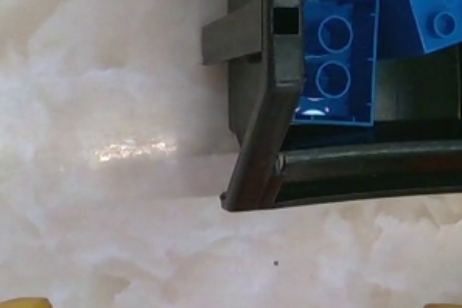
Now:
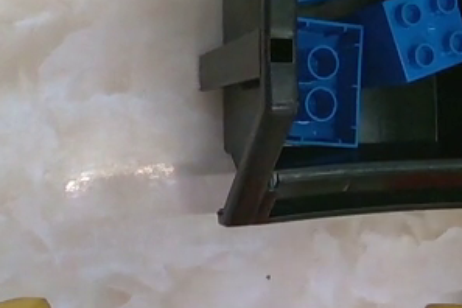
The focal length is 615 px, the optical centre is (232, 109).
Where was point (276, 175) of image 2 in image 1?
[282, 157]
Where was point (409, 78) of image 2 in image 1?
[427, 49]
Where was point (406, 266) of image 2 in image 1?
[424, 252]
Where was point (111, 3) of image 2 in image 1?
out of view
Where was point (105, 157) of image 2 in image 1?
[100, 137]
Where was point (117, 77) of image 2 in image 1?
[113, 50]
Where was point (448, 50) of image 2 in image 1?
out of view
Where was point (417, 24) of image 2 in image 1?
out of view
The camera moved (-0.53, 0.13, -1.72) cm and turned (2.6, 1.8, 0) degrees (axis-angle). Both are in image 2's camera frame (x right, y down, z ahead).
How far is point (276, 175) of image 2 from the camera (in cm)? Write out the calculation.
Match in image 1: (282, 157)
Lens distortion: small
Without the rotation = (282, 157) rotated by (-2.6, -1.8, 0) degrees = (263, 185)
Parallax in x = 263 - 276 = -13 px
Pixels from centre = 263 - 232 = 31 px
Depth = (focal length × move right - pixels from centre × move ahead) / parallax = (615 × (-0.53) - 31 × (-1.72)) / (-13) = (-325.95 - (-53.32)) / (-13) = -272.63 / (-13) = 21.0 cm
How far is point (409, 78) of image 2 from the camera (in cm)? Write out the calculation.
Match in image 1: (427, 49)
Lens distortion: small
Without the rotation = (427, 49) rotated by (-2.6, -1.8, 0) degrees = (405, 77)
Parallax in x = 405 - 409 = -4 px, too small to triangulate
Estimated depth ≈ 22.7 cm
